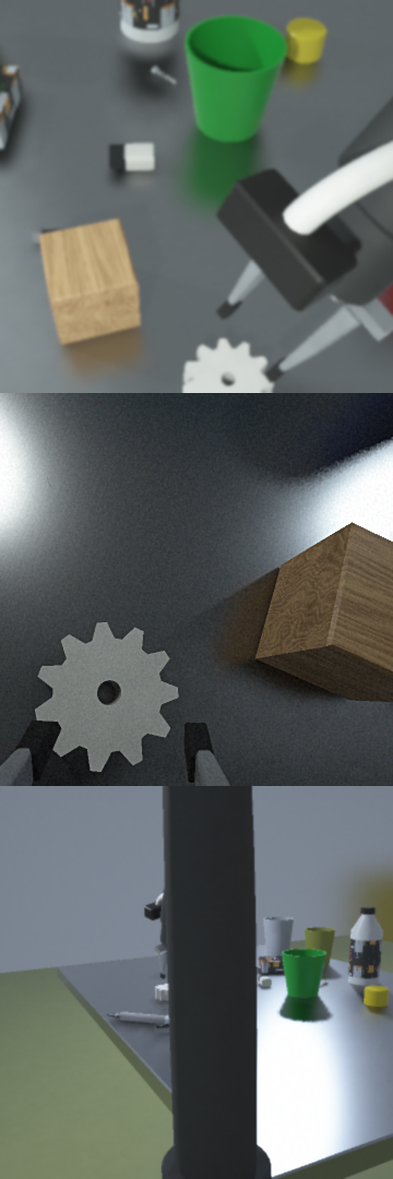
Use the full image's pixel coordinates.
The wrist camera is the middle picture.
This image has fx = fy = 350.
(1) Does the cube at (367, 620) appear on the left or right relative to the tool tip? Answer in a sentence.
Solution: To grasp the cube at (367, 620), the jaws have to slide right.
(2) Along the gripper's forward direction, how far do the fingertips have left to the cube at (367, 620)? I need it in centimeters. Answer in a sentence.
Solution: Along the gripper's pointing direction, the cube at (367, 620) lies ahead of the fingertips by 3.1 cm.
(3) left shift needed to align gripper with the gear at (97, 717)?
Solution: Yes.
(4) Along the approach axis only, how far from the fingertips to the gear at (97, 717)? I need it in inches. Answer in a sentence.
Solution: Along the gripper's pointing direction, the gear at (97, 717) lies ahead of the fingertips by 1.0 in.
